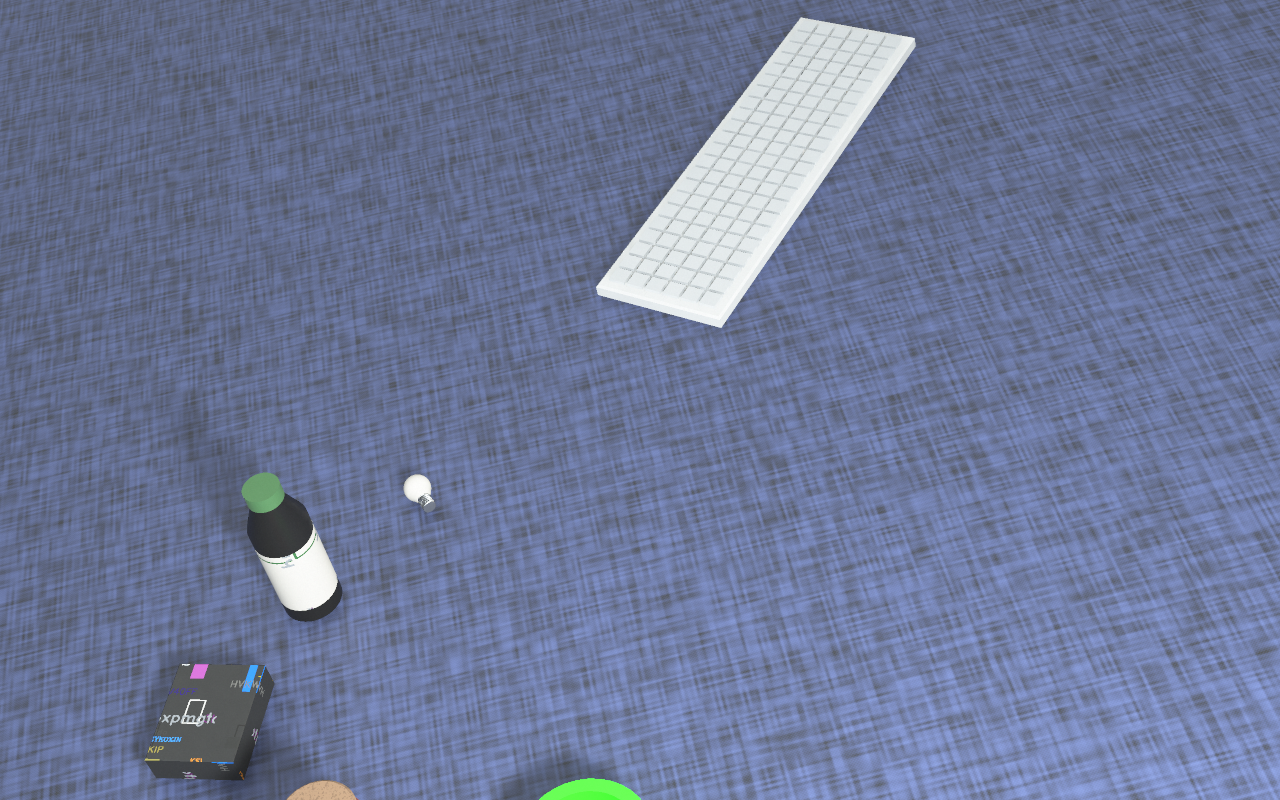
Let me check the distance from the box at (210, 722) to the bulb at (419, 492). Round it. Roughly 0.3 metres
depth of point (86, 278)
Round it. Roughly 1.9 metres
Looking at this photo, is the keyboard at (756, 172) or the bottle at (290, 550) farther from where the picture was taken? The keyboard
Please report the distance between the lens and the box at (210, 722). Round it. Roughly 1.4 metres
